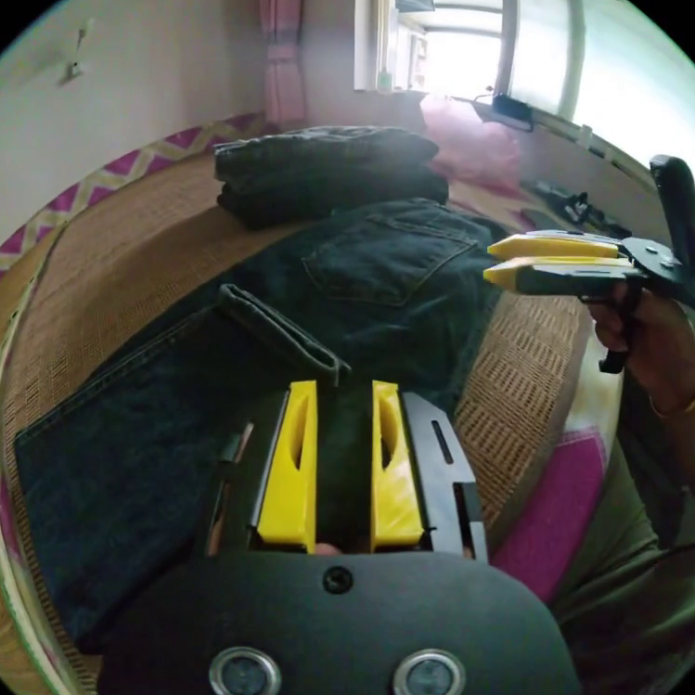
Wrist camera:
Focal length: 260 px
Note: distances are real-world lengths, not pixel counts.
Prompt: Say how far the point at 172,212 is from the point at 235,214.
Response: 25.2 cm or so.

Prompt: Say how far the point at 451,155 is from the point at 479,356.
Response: 80.6 cm or so.

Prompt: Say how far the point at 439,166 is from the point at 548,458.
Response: 88.4 cm or so.

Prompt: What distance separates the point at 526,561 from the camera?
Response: Roughly 12.5 cm from the viewpoint.

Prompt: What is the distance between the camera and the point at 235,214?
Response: Roughly 45.4 cm from the viewpoint.

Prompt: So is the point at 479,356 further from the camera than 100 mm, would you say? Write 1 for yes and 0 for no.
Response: 1

